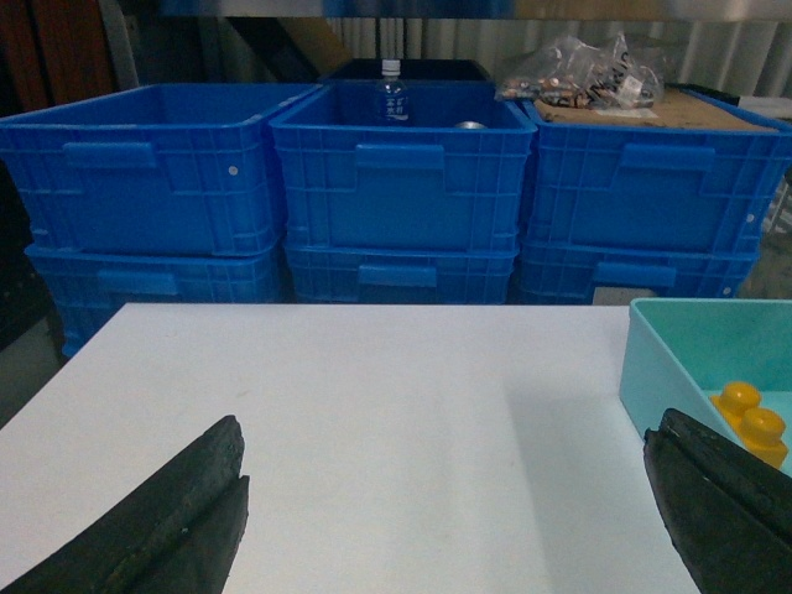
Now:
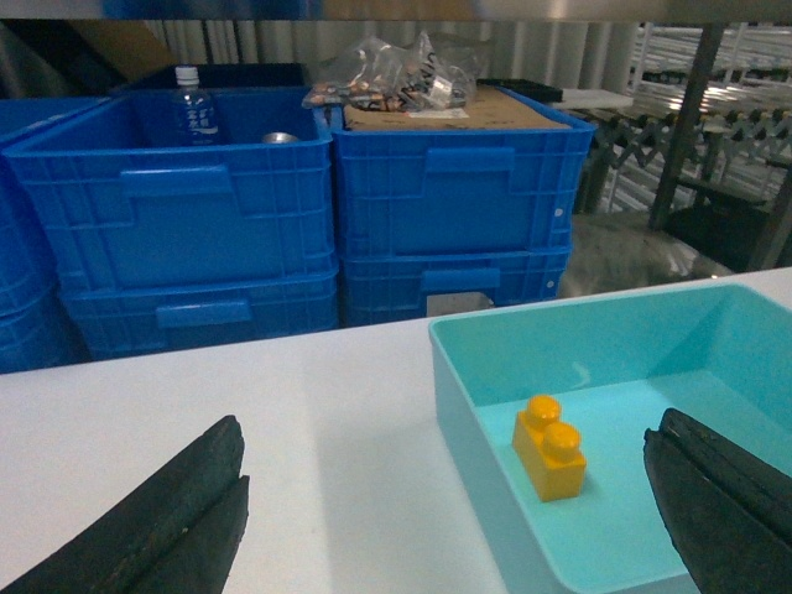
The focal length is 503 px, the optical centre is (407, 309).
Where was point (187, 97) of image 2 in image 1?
[388, 86]
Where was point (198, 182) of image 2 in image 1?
[418, 158]
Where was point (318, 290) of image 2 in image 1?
[499, 267]
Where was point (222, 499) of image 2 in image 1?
on the gripper
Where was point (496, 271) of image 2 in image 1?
[673, 270]
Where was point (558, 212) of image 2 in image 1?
[750, 217]
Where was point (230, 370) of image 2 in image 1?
[422, 326]
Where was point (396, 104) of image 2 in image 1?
[584, 101]
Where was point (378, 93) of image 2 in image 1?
[567, 90]
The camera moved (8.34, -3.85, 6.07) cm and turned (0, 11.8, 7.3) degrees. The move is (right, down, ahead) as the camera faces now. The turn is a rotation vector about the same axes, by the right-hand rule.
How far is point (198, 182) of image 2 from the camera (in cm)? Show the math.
Match in image 1: (418, 158)
Lens distortion: small
With the camera's turn undone = (418, 158) rotated by (0, -11.8, -7.3) degrees = (294, 161)
Parallax in x = 294 - 198 = 96 px
Pixels from centre = 294 - 407 = -113 px
Depth = (focal length * move right - pixels from centre * move ahead) / parallax = (503 * 8.34 - (-113) * 6.07) / 96 = (4195.02 - (-685.91)) / 96 = 4880.93 / 96 = 50.8 cm
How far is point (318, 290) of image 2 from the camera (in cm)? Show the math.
Match in image 1: (499, 267)
Lens distortion: small
With the camera's turn undone = (499, 267) rotated by (0, -11.8, -7.3) degrees = (389, 263)
Parallax in x = 389 - 318 = 71 px
Pixels from centre = 389 - 407 = -18 px
Depth = (focal length * move right - pixels from centre * move ahead) / parallax = (503 * 8.34 - (-18) * 6.07) / 71 = (4195.02 - (-109.26)) / 71 = 4304.28 / 71 = 60.6 cm
